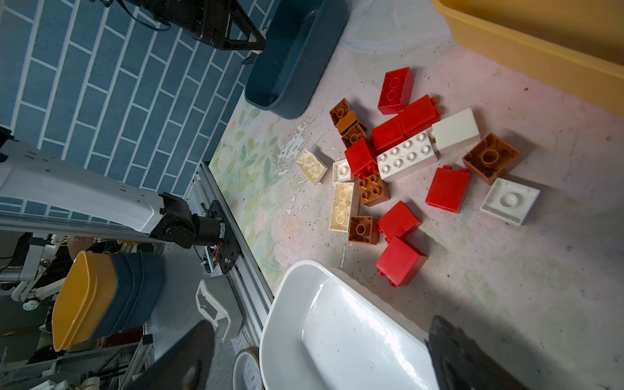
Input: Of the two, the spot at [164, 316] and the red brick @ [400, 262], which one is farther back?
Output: spot at [164, 316]
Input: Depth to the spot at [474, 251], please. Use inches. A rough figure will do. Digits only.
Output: 9
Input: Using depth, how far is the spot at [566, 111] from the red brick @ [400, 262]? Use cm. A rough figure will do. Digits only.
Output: 19
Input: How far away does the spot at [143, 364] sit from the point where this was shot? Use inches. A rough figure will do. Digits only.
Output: 27
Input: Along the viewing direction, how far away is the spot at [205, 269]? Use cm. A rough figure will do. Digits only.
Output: 56
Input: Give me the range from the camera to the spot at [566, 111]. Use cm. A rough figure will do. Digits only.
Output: 19
